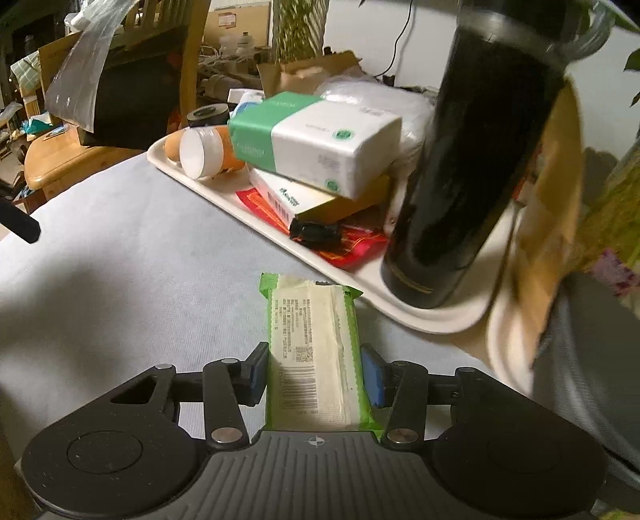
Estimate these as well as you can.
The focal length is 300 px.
> Please tell me whether the point at (410, 85) or the point at (239, 212) is farther from the camera.
The point at (410, 85), it's more distant.
> Please report the distance between the lens and the point at (110, 95). I need it in millimeters.
That's 382 millimeters.
> How far do you reckon the point at (349, 340) is from the point at (119, 289) (millimeters)?
The distance is about 187 millimeters.
> Depth check: is the point at (349, 340) in front of the point at (218, 335) from the camera's point of view? (yes/no)
yes
> What's the camera depth reading for the point at (440, 164) (millimeters)?
About 151 millimeters.
> What distance is the point at (119, 289) from the camera at (millimeters)?
The point at (119, 289) sits about 204 millimeters away.
